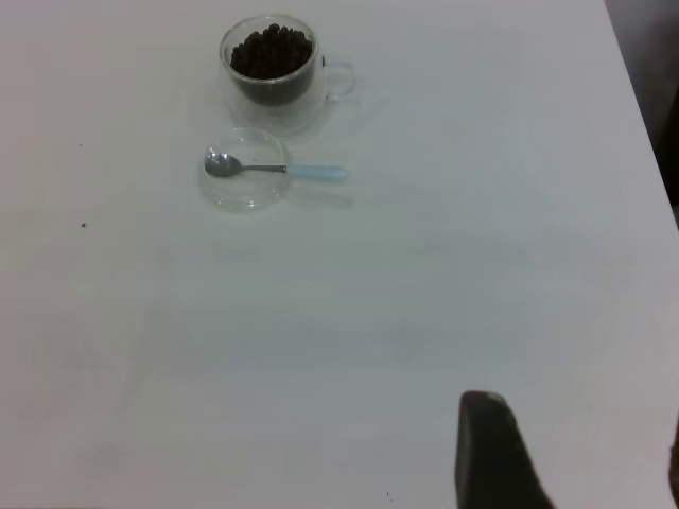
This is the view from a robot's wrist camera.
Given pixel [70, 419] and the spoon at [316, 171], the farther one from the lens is the spoon at [316, 171].
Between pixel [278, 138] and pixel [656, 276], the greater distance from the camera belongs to pixel [278, 138].
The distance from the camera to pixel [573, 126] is 586 millimeters.
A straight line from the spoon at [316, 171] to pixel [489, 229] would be 159 millimeters long.
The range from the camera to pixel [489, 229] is 535 millimeters.
